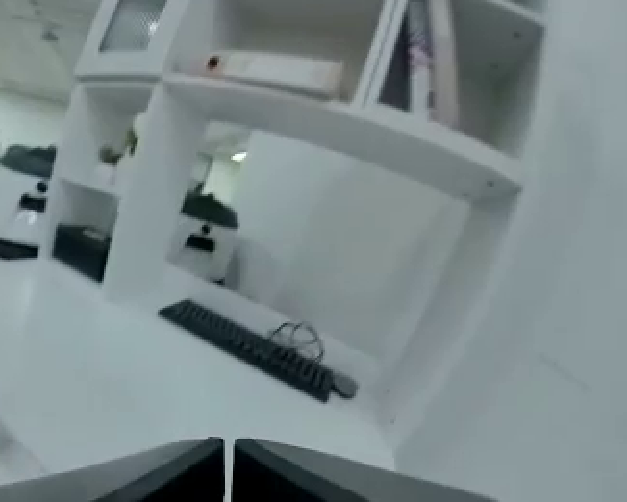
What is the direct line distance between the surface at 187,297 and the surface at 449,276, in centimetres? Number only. 65.0
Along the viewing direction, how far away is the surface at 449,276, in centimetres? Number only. 62.6
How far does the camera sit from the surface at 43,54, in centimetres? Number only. 286.8
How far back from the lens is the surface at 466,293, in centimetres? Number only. 51.5
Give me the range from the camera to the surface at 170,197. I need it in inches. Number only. 27.2
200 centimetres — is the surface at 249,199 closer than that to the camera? yep
